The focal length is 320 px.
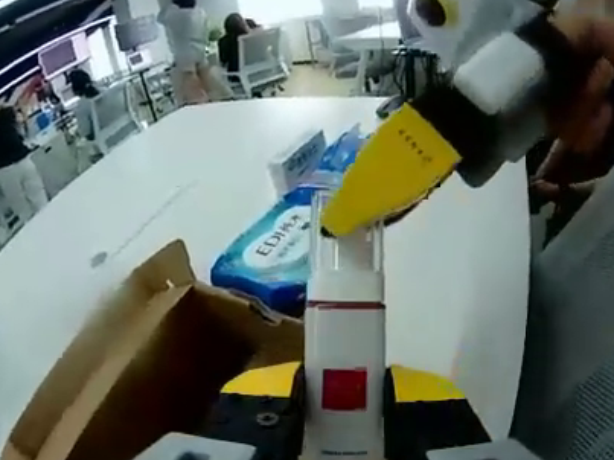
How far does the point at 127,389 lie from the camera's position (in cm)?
19.3

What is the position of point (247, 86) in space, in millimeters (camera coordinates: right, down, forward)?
(-565, -1285, 2666)

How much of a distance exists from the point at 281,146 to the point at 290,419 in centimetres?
59.4

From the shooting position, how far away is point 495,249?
12.46 inches

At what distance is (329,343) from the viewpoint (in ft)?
0.332

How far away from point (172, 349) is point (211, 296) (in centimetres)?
5.6

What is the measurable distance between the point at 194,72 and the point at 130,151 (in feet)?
8.608

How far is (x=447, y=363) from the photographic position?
0.778ft

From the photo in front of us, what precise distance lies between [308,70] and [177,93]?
6.013ft

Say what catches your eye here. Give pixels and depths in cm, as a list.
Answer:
- long white table [171,195]: 57.3 cm
- box [124,393]: 19.0 cm
- white bottle [343,378]: 9.6 cm
- cap [345,252]: 11.3 cm
- wipe pack [273,256]: 33.1 cm

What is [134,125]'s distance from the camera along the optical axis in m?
2.334

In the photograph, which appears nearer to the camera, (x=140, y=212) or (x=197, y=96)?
(x=140, y=212)

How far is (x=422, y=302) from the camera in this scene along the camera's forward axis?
0.291m

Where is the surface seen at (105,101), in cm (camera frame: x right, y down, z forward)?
(-167.7, -100.8, 209.4)

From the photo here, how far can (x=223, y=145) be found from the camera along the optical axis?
0.702 m

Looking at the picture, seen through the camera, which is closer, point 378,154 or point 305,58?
point 378,154

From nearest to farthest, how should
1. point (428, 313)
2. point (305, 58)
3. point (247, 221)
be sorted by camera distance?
point (428, 313)
point (247, 221)
point (305, 58)

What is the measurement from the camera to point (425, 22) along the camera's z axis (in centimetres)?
14.0
